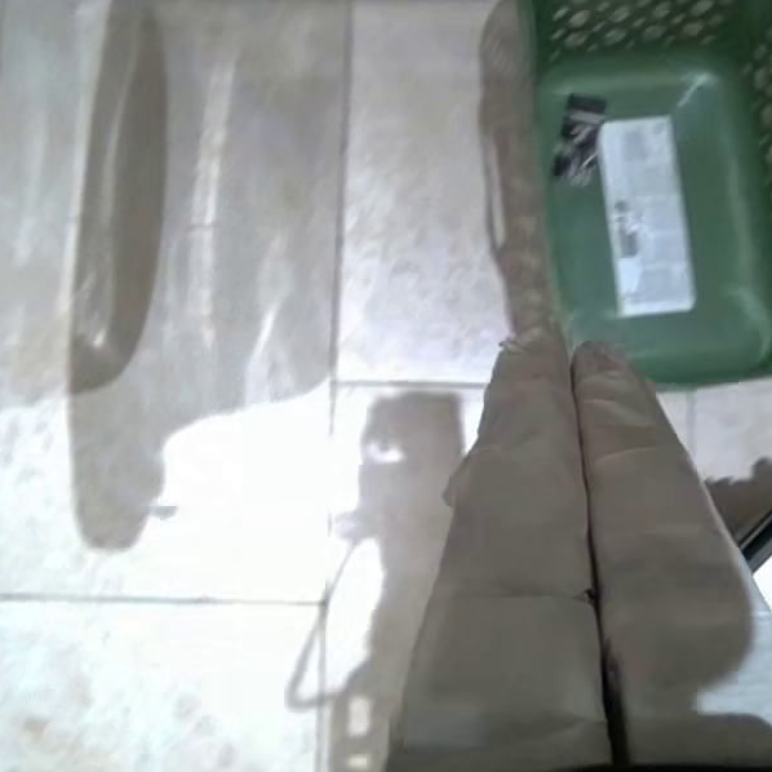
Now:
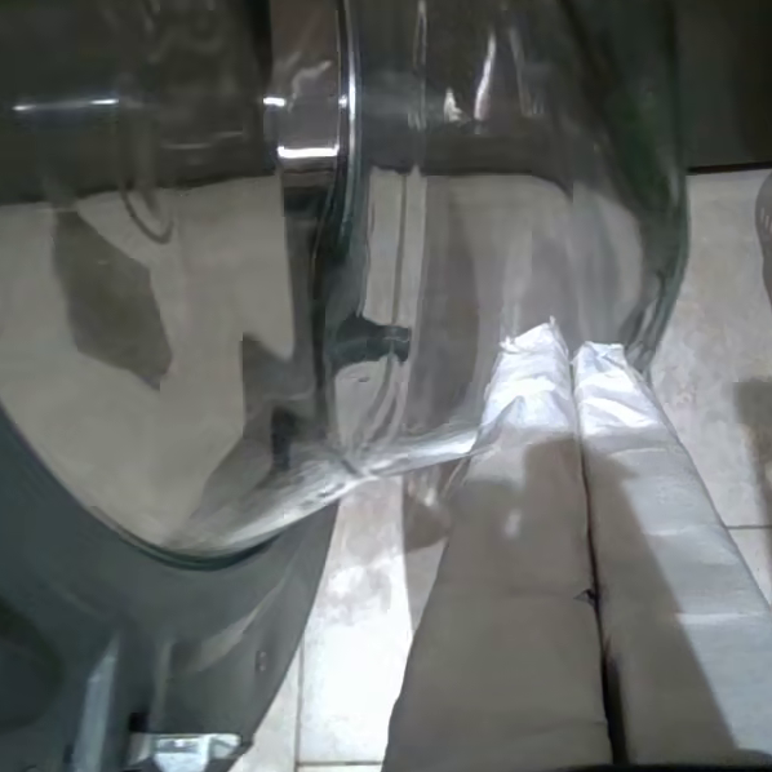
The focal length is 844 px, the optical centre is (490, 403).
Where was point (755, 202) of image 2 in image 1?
[482, 29]
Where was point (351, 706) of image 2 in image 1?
[11, 544]
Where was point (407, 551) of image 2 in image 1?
[72, 394]
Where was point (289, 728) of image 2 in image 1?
out of view
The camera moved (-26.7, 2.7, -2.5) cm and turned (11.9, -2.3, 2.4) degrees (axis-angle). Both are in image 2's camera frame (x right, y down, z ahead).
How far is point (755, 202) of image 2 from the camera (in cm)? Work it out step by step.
Match in image 1: (482, 29)
Lens distortion: small
With the camera's turn undone = (482, 29) rotated by (-11.9, 2.3, -2.4) degrees = (504, 223)
Parallax in x = 504 - 755 = -251 px
Pixels from centre = 504 - 490 = 14 px
Depth = (focal length * move right - pixels from centre * move ahead) / parallax = (844 * (-26.7) - 14 * (-2.5)) / (-251) = (-22534.8 - (-35)) / (-251) = -22499.8 / (-251) = 89.6 cm
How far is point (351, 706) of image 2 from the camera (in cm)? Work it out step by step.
Match in image 1: (11, 544)
Lens distortion: small
With the camera's turn undone = (11, 544) rotated by (-11.9, 2.3, -2.4) degrees = (38, 749)
Parallax in x = 38 - 351 = -313 px
Pixels from centre = 38 - 490 = -452 px
Depth = (focal length * move right - pixels from centre * move ahead) / parallax = (844 * (-26.7) - (-452) * (-2.5)) / (-313) = (-22534.8 - 1130) / (-313) = -23664.8 / (-313) = 75.6 cm
